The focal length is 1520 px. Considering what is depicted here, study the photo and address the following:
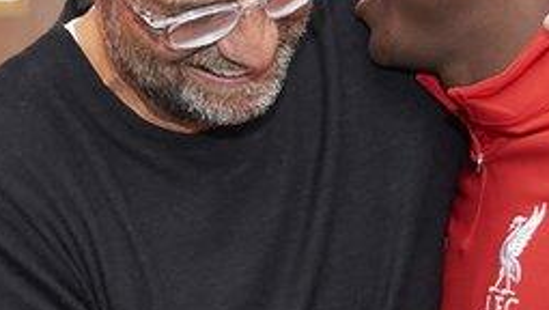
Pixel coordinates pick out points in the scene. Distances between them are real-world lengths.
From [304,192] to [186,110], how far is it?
122 mm

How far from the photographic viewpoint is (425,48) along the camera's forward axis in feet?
4.20

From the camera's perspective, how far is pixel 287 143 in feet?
4.21

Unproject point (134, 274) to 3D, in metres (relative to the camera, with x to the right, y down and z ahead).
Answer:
(-0.11, 0.09, 1.21)

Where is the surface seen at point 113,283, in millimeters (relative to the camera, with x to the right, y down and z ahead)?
(-126, 100, 1202)

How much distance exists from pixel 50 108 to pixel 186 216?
14 centimetres

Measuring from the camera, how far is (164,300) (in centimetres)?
121

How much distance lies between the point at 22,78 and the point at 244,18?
0.63 feet

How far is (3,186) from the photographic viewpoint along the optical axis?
1178 mm

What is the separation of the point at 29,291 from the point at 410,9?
1.28ft

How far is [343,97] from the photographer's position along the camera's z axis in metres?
1.33

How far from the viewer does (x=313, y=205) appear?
49.8 inches

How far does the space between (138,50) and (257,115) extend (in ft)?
0.36

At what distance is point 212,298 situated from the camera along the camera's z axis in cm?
121

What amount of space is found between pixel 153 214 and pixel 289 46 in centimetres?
18

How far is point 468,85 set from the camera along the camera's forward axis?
4.25 feet

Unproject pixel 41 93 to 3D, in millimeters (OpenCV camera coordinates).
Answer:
(-188, -50, 1237)

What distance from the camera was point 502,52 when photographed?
1.27 metres
